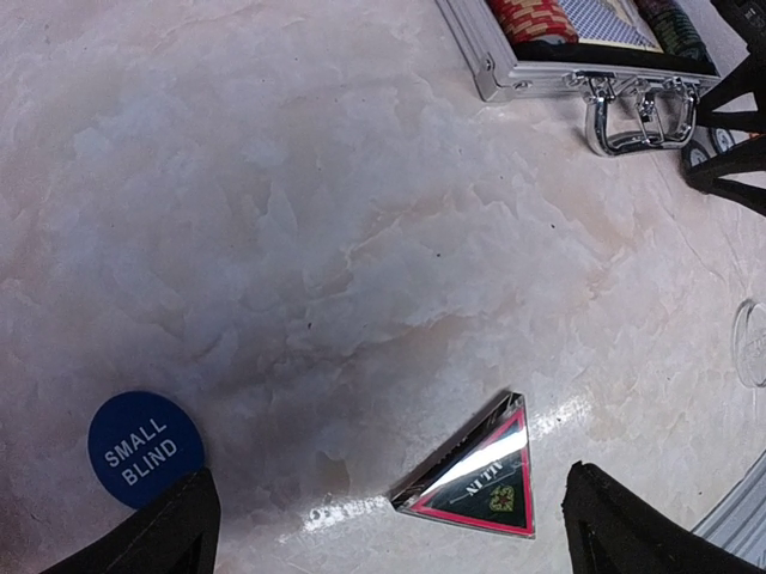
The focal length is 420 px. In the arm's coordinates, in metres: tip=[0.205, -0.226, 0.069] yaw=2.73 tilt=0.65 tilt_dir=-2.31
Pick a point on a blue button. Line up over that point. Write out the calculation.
Blue button: at (145, 443)
Where the gripper would land: (348, 444)
Offset right in the image ≈ -0.079 m
Offset up in the image ≈ 0.001 m
Image right, in the arm's axes = (cos(yaw), sin(yaw)) = (cos(2.73), sin(2.73)) = (-0.916, 0.400)
Image up, in the arm's axes = (-sin(yaw), cos(yaw)) = (-0.400, -0.916)
Move = offset right × image right + offset up × image up = -0.079 × (-0.916, 0.400) + 0.001 × (-0.400, -0.916) = (0.072, -0.033) m
New position = tip + move = (0.205, -0.226) + (0.072, -0.033) = (0.277, -0.259) m
Length of the move = √(0.072² + (-0.033)²) = 0.079 m
Lined up to begin with (within 0.02 m)? 0.079 ≥ 0.02, so no
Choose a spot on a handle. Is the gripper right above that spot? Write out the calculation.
Handle: at (600, 90)
Where the gripper would land: (348, 444)
Offset right in the image ≈ 0.121 m
Offset up in the image ≈ 0.159 m
Image right, in the arm's axes = (cos(yaw), sin(yaw)) = (cos(2.73), sin(2.73)) = (-0.916, 0.400)
Image up, in the arm's axes = (-sin(yaw), cos(yaw)) = (-0.400, -0.916)
Move = offset right × image right + offset up × image up = 0.121 × (-0.916, 0.400) + 0.159 × (-0.400, -0.916) = (-0.174, -0.097) m
New position = tip + move = (0.205, -0.226) + (-0.174, -0.097) = (0.031, -0.323) m
Length of the move = √((-0.174)² + (-0.097)²) = 0.199 m
Lined up (within 0.02 m)? 0.199 ≥ 0.02, so no
